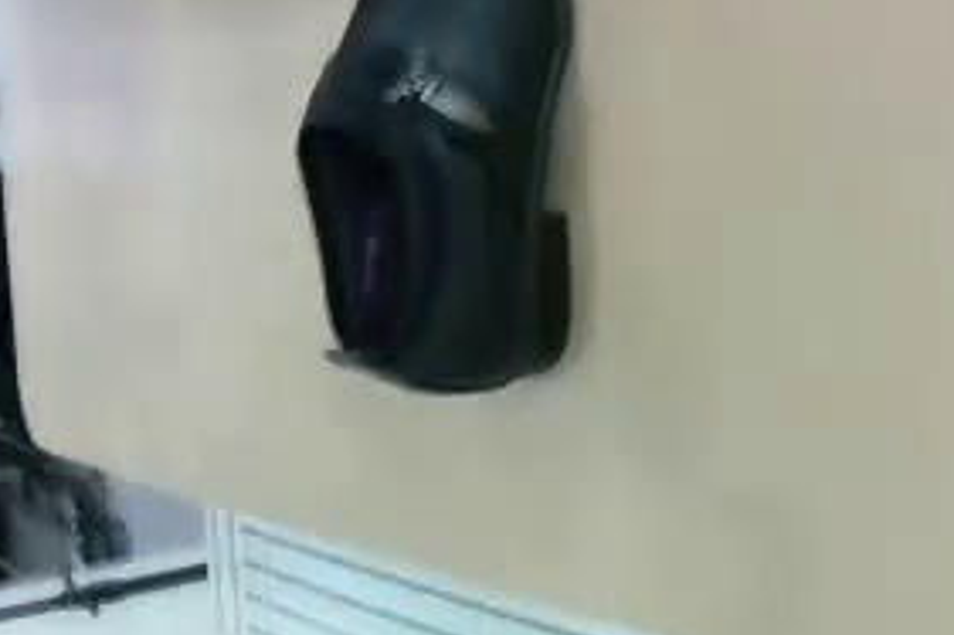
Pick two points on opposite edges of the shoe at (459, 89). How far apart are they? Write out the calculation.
Real size ~ 10.1 cm
Edge pixels: (317, 89), (558, 89)
Size in the image = 558 - 317 = 241 px
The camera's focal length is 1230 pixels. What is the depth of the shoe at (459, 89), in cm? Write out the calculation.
Depth = focal length * real size / size in the image = 1230 * 10.1 / 241 = 51.5 cm
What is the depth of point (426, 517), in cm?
63.1
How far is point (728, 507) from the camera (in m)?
0.49
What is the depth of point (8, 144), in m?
0.98
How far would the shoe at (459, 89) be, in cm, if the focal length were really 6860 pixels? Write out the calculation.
Depth = focal length * real size / size in the image = 6860 * 10.1 / 241 = 287.5 cm
